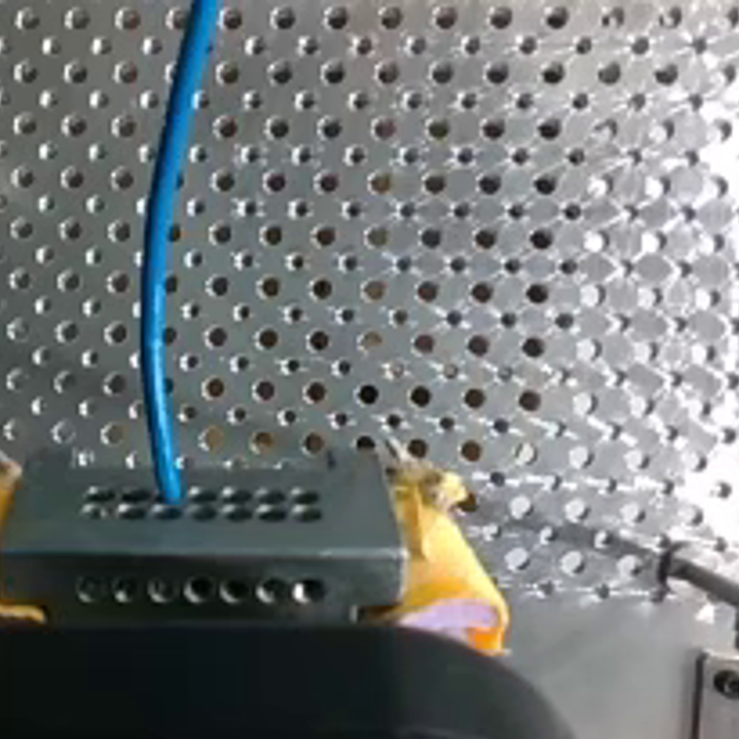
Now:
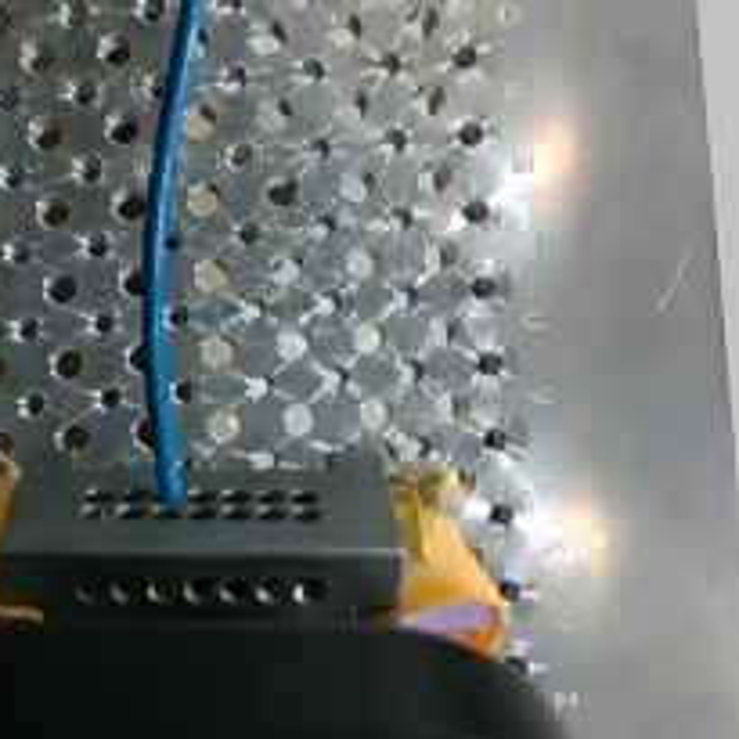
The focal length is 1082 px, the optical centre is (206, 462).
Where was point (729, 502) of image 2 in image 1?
out of view
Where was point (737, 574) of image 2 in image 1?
out of view
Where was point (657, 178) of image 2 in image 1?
out of view
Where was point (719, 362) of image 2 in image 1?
out of view
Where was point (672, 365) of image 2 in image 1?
out of view
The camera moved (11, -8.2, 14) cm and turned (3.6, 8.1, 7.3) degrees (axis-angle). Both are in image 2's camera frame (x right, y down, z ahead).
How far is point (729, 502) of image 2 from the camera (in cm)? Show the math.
Match in image 1: out of view, so can't triangulate
Depth ≈ 29.8 cm
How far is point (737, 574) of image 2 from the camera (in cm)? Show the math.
Match in image 1: out of view, so can't triangulate
Depth ≈ 29.9 cm
